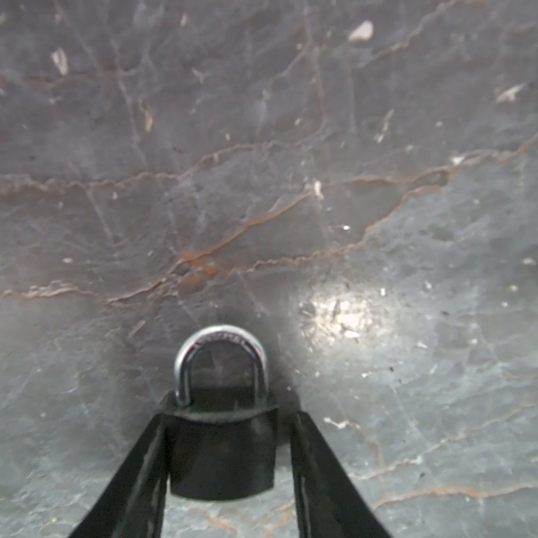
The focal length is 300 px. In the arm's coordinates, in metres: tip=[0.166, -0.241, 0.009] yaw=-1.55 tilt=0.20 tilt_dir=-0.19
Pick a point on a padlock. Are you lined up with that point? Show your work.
Padlock: at (221, 428)
Spot straight below the gripper: (225, 433)
Offset right in the picture ≈ -0.001 m
Offset up in the picture ≈ 0.012 m
Picture right, in the arm's axes = (cos(yaw), sin(yaw)) = (cos(-1.55), sin(-1.55)) = (0.021, -1.000)
Picture up, in the arm's axes = (-sin(yaw), cos(yaw)) = (1.000, 0.021)
Move = offset right × picture right + offset up × picture up = -0.001 × (0.021, -1.000) + 0.012 × (1.000, 0.021) = (0.012, 0.001) m
New position = tip + move = (0.166, -0.241) + (0.012, 0.001) = (0.178, -0.240) m
Length of the move = √(0.012² + 0.001²) = 0.012 m
Lined up (within 0.02 m)? 0.012 < 0.02, so yes
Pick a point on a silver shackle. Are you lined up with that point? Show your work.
Silver shackle: at (218, 333)
Spot straight below the gripper: (225, 433)
Offset right in the picture ≈ -0.001 m
Offset up in the picture ≈ 0.032 m
Picture right, in the arm's axes = (cos(yaw), sin(yaw)) = (cos(-1.55), sin(-1.55)) = (0.021, -1.000)
Picture up, in the arm's axes = (-sin(yaw), cos(yaw)) = (1.000, 0.021)
Move = offset right × picture right + offset up × picture up = -0.001 × (0.021, -1.000) + 0.032 × (1.000, 0.021) = (0.032, 0.002) m
New position = tip + move = (0.166, -0.241) + (0.032, 0.002) = (0.198, -0.239) m
Length of the move = √(0.032² + 0.002²) = 0.032 m
Lined up (within 0.02 m)? 0.032 ≥ 0.02, so no
